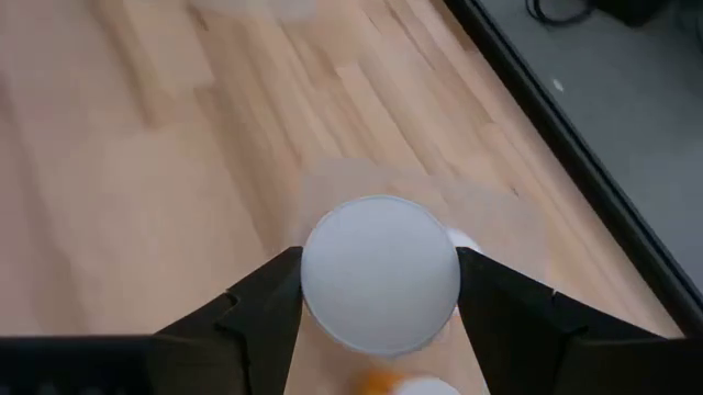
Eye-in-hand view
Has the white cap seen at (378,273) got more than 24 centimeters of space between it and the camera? Nope.
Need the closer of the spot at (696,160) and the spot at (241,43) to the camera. Measured from the camera, the closer of the spot at (696,160) and the spot at (241,43) is the spot at (241,43).
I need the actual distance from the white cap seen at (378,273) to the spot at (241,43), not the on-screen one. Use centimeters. As the crow flies, the white cap seen at (378,273) to the spot at (241,43) is 27.8 centimeters.
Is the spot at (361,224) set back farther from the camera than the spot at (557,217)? Nope.
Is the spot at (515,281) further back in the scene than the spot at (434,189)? Nope.
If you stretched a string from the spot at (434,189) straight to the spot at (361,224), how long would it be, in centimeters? Measured point to point, the spot at (434,189) and the spot at (361,224) are 20.4 centimeters apart.
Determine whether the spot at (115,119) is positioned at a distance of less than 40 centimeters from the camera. Yep.
